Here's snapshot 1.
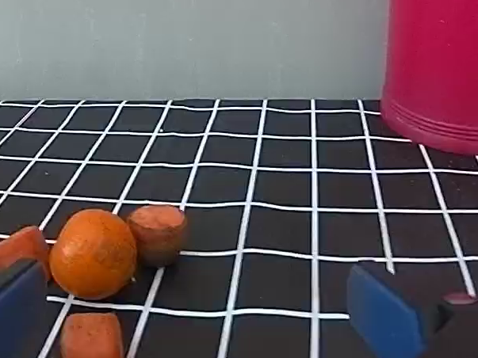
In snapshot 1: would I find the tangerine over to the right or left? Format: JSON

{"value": "left"}

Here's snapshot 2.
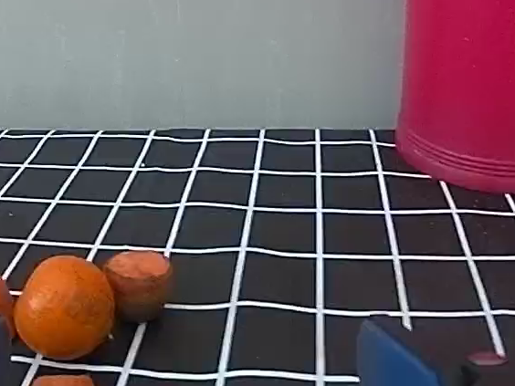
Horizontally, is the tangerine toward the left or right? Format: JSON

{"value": "left"}

